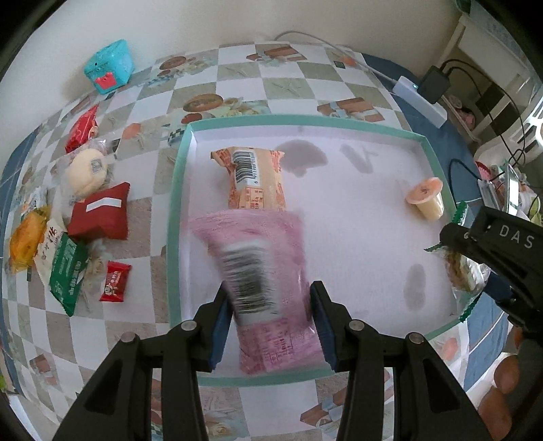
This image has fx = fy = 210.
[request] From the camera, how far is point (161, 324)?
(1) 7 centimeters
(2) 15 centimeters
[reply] 2
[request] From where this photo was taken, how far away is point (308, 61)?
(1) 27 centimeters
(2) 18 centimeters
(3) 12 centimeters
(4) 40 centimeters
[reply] 1
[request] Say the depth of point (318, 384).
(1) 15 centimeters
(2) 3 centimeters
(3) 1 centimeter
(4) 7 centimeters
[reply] 1
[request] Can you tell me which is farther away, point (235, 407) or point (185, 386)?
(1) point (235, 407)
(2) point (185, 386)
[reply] 1
